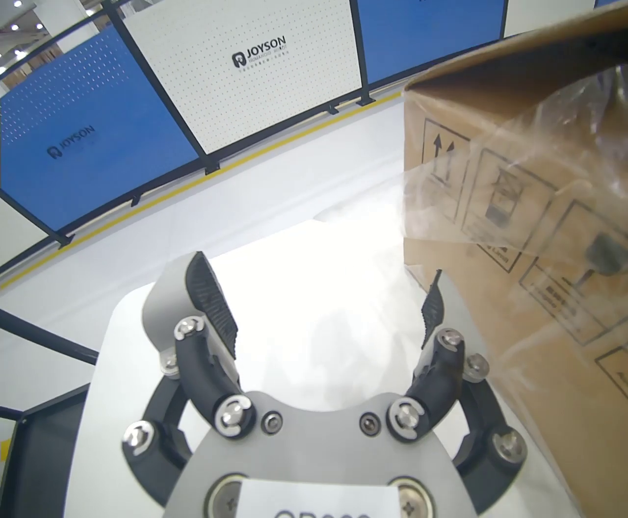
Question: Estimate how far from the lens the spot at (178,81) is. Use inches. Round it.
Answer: 61

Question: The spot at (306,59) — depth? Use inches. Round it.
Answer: 67

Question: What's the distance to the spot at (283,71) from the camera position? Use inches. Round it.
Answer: 67

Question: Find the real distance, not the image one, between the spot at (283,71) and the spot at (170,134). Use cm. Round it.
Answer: 99

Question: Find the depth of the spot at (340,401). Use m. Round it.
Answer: 0.18

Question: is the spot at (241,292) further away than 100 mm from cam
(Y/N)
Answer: Y

